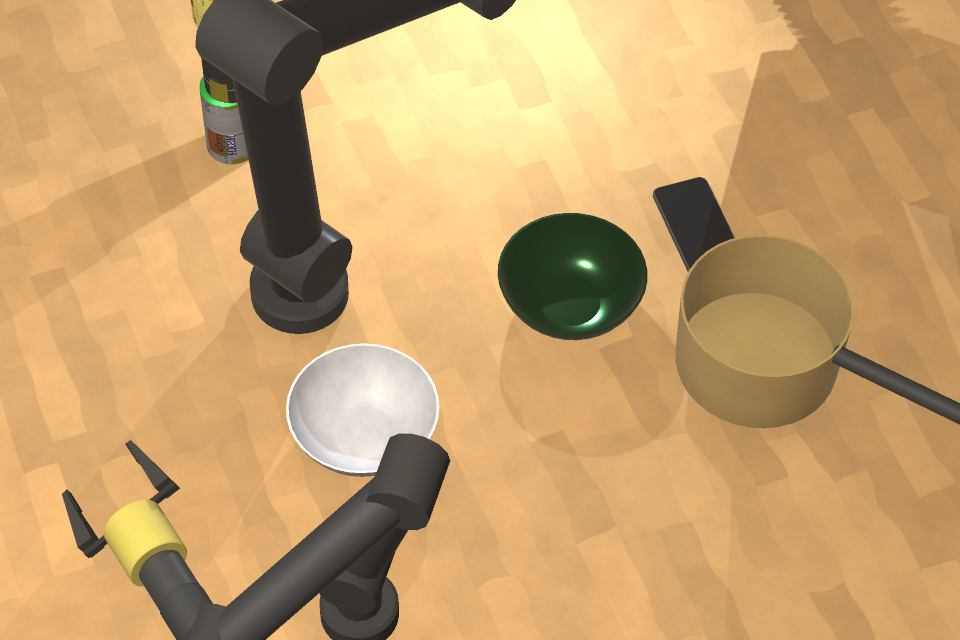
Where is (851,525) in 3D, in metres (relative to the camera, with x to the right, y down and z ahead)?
(0.424, 0.235, 2.738)

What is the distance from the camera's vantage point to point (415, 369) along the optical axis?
2.79 metres

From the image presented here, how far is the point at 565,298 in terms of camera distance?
290.5 cm

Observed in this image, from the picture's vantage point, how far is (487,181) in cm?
301.0

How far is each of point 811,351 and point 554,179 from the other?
398mm

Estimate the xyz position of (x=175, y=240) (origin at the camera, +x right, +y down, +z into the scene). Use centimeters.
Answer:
(-37.5, -9.8, 295.1)

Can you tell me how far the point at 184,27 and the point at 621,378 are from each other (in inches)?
30.60

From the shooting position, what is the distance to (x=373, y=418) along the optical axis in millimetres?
2805

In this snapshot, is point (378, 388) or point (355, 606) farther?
point (378, 388)

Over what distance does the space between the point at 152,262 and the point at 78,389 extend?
199 millimetres

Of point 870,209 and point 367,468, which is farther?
point 870,209

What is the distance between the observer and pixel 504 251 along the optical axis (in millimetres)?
2872

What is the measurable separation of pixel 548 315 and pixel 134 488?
537 mm

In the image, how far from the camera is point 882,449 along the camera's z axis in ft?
9.17

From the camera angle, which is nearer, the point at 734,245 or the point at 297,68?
the point at 297,68

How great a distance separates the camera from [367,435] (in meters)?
2.79

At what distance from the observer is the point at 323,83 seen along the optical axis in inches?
121.88
